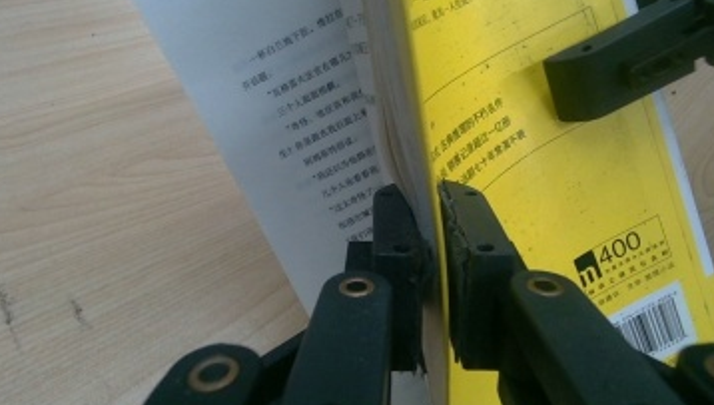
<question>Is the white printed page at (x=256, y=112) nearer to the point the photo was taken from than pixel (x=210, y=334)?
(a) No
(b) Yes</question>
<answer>(b) Yes</answer>
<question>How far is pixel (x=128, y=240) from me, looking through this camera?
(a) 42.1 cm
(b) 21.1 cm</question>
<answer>(b) 21.1 cm</answer>
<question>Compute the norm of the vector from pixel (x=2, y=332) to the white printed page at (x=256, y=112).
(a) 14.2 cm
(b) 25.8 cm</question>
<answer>(a) 14.2 cm</answer>
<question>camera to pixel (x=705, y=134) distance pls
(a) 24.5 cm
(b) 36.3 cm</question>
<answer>(b) 36.3 cm</answer>
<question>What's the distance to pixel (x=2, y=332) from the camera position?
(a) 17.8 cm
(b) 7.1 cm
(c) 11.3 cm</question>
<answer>(a) 17.8 cm</answer>
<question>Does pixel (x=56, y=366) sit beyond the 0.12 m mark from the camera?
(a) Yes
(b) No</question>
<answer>(a) Yes</answer>
